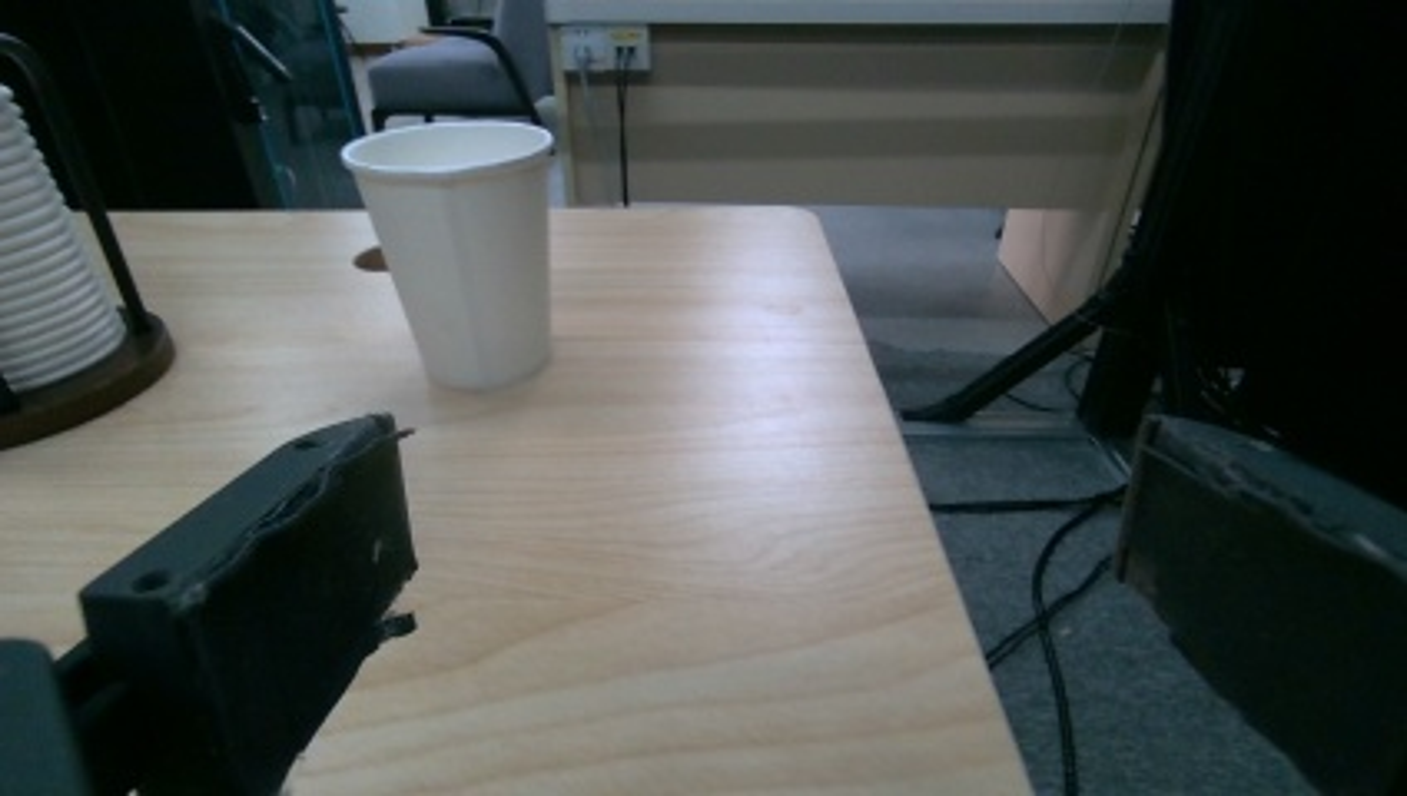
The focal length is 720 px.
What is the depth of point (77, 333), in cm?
28.0
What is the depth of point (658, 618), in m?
0.193
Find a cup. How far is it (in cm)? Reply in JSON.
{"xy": [452, 174], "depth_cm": 23.4}
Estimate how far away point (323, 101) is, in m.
1.794
